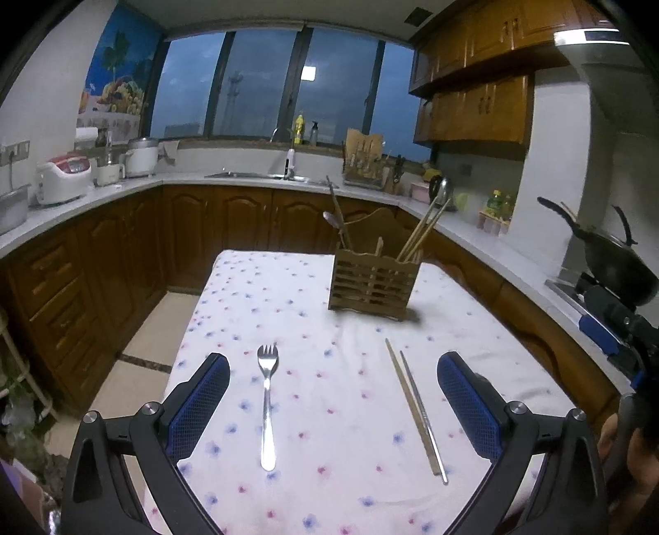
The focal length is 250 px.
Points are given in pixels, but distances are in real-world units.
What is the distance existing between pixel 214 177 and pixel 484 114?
149.7 centimetres

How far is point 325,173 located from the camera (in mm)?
1754

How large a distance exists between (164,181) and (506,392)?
1.662m

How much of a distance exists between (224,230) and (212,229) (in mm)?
73

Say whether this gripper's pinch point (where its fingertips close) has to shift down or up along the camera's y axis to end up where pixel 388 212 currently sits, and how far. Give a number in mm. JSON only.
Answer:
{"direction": "up", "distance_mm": 152}

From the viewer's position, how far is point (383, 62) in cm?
154.0

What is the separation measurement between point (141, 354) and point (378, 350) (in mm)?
1239

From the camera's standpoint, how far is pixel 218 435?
216 millimetres

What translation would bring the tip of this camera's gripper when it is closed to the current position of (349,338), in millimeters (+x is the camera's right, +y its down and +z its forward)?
(29, 62, 272)

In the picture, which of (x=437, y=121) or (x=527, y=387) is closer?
(x=527, y=387)

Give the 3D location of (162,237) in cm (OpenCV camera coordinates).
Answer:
(-102.4, -24.3, 130.8)

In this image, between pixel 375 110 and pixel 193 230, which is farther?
pixel 375 110

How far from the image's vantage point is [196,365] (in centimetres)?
29.9

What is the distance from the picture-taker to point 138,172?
1.211 m

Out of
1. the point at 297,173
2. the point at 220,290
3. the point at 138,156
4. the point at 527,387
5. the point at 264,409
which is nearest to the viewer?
the point at 264,409

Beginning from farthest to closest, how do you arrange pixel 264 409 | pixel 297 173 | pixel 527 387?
pixel 297 173, pixel 527 387, pixel 264 409

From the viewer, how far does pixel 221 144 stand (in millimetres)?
1562

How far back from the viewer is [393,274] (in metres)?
0.427

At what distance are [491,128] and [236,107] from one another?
1760 mm

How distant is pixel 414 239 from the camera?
1.467 feet

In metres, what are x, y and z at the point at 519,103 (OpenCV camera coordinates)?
(0.791, -0.729, 0.672)

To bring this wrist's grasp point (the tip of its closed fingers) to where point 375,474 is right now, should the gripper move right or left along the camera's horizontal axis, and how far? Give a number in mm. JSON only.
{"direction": "right", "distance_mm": 45}

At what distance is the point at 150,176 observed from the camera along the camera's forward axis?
1.278 meters

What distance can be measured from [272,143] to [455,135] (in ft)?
3.977

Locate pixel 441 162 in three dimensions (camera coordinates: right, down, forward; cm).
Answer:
(90.4, -94.6, 184.4)

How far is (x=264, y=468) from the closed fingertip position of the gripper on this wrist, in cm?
17.7
